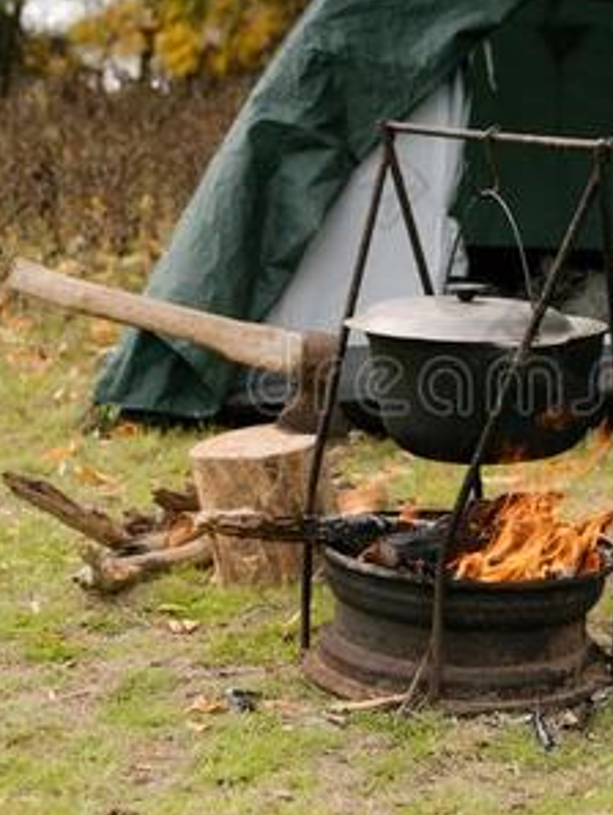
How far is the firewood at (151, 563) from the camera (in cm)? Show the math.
Edges: (76, 572), (211, 562)
Physical size ≈ 35.5 cm
Apparent size = sqrt((211 - 76)^2 + (572 - 562)^2) = 135 px
Focal length ≈ 1680 px
Depth = focal length * physical size / apparent size = 1680 * 35.5 / 135 = 441.8 cm
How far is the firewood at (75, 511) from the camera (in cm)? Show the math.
Edges: (1, 473), (132, 545)
Physical size ≈ 39.6 cm
Apparent size = sqrt((132 - 1)^2 + (545 - 473)^2) = 149 px
Depth = focal length * physical size / apparent size = 1680 * 39.6 / 149 = 446.5 cm
